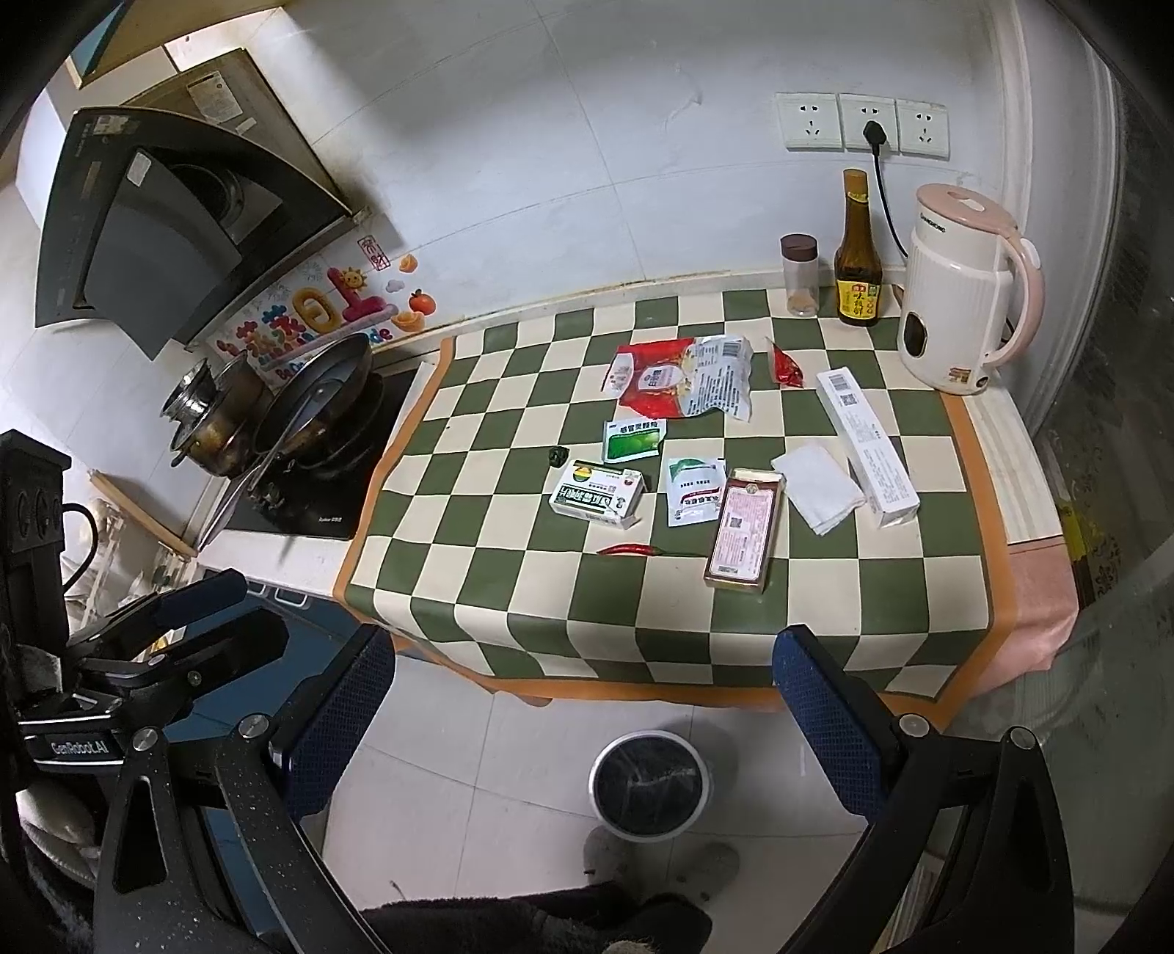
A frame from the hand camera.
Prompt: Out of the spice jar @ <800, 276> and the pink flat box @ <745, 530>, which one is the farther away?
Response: the spice jar

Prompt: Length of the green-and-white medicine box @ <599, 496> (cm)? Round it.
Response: 11 centimetres

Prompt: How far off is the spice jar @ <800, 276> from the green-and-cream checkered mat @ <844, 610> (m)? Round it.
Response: 0.48 metres

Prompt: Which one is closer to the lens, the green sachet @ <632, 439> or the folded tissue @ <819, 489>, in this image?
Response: the folded tissue

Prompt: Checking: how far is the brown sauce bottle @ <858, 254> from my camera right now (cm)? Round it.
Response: 49 centimetres

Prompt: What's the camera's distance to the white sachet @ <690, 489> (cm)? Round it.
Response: 52 centimetres

